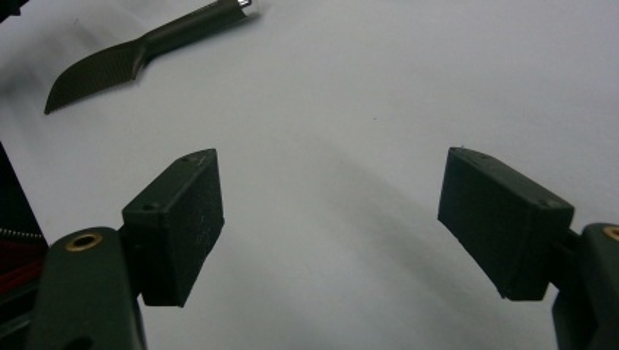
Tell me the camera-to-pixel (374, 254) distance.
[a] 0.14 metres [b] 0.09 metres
[a] 0.14 metres
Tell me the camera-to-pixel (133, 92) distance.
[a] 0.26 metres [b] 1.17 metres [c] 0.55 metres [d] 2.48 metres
[a] 0.26 metres
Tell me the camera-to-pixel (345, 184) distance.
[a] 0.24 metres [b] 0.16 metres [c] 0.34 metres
[b] 0.16 metres
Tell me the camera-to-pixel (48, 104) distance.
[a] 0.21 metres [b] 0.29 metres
[b] 0.29 metres
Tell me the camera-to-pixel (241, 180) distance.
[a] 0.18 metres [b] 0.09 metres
[a] 0.18 metres
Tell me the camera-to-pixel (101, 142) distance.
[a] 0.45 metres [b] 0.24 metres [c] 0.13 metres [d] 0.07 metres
[b] 0.24 metres
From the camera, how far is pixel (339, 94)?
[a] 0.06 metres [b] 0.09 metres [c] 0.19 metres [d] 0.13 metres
[c] 0.19 metres
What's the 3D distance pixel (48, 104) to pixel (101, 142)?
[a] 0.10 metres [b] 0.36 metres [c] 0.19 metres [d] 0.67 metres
[a] 0.10 metres
